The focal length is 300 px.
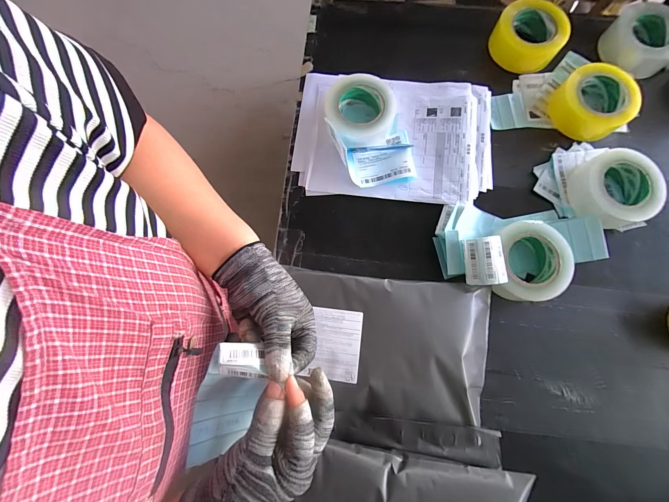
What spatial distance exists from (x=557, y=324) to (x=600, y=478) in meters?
0.226

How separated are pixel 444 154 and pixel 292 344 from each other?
1.420ft

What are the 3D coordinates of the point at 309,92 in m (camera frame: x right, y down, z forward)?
(-0.048, -0.311, 0.588)

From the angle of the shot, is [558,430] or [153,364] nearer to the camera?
[153,364]

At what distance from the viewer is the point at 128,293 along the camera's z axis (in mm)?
218

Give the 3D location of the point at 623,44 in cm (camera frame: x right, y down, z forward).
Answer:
(55.5, -39.6, 57.5)

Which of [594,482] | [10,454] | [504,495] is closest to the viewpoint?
[10,454]

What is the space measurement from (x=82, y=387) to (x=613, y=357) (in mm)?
692

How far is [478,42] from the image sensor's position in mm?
673

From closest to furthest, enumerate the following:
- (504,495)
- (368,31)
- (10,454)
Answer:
1. (10,454)
2. (504,495)
3. (368,31)

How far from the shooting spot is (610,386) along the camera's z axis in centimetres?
48.4

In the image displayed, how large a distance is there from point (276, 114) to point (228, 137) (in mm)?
290

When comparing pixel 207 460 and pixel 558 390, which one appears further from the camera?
pixel 558 390

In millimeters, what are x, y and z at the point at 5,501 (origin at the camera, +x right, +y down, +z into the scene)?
(-171, 130, 156)

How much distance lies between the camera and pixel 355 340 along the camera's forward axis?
43.9cm

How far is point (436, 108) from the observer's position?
0.563 meters

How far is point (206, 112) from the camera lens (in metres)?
1.638

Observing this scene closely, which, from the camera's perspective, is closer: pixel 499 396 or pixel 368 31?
pixel 499 396

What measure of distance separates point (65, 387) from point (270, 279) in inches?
6.58

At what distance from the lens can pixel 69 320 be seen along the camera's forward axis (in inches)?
7.35

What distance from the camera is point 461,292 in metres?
0.465

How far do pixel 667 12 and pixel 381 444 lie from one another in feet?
3.000

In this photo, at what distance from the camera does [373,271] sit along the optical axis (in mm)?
516
